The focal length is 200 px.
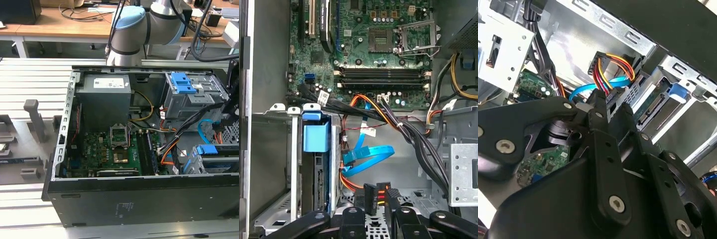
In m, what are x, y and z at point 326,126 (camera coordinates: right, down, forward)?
(-0.032, 0.007, 0.200)

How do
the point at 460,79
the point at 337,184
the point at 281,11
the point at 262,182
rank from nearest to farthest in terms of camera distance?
the point at 337,184
the point at 262,182
the point at 281,11
the point at 460,79

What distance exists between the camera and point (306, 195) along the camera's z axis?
0.646 feet

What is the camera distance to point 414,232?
0.286 ft

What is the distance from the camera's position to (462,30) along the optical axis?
0.829ft

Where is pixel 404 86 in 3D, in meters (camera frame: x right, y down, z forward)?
(0.073, -0.053, 0.316)

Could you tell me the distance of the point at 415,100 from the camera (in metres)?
0.336

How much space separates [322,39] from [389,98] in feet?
0.455

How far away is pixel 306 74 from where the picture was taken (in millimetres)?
333

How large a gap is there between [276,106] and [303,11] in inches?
8.87

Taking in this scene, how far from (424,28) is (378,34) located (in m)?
0.079

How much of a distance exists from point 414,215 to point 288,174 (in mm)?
285

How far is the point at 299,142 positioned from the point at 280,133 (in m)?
0.136

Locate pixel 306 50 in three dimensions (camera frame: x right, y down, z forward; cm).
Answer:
(-8.9, -11.9, 34.2)

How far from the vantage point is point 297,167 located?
0.198 meters

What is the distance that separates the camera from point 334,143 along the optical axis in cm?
20.5

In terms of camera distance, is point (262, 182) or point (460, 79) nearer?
point (262, 182)

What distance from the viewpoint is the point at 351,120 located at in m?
0.300

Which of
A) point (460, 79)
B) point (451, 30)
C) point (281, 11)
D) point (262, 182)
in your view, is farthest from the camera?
point (460, 79)

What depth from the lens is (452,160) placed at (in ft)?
0.610

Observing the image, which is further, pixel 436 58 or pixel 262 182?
pixel 436 58

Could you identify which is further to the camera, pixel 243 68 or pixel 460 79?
pixel 460 79

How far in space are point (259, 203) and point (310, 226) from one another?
0.170 meters
